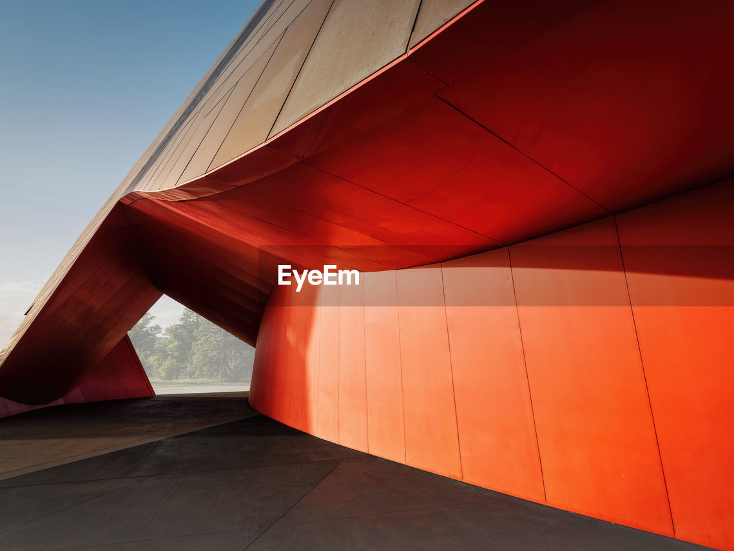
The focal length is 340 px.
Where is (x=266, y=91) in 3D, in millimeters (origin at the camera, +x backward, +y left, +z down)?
(-3926, 1130, -2089)

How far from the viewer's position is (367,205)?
3.96 meters

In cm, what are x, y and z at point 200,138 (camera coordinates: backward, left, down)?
(-554, 264, -218)

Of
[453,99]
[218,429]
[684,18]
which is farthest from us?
[218,429]

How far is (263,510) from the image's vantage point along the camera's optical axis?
144 inches

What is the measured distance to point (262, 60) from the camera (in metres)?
5.25

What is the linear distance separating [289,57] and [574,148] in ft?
10.7

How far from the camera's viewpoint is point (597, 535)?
9.57ft

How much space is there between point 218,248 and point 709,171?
376 inches

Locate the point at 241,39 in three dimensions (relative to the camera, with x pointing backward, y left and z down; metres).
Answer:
(-10.94, 3.93, -7.45)

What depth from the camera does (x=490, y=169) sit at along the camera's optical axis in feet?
10.0

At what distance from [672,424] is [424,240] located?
3.17m

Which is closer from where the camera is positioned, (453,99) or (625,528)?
(453,99)

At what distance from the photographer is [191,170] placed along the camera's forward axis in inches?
184

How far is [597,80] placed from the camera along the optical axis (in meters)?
2.12

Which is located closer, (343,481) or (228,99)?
(343,481)

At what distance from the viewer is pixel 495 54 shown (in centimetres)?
201

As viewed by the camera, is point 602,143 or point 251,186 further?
point 251,186

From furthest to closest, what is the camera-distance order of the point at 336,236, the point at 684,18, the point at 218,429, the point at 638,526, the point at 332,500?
1. the point at 218,429
2. the point at 336,236
3. the point at 332,500
4. the point at 638,526
5. the point at 684,18

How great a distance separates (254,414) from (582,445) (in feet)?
37.8

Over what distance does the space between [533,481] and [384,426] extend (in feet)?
8.60

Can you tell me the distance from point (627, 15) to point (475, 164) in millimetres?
1405

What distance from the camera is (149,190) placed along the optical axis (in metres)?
6.29
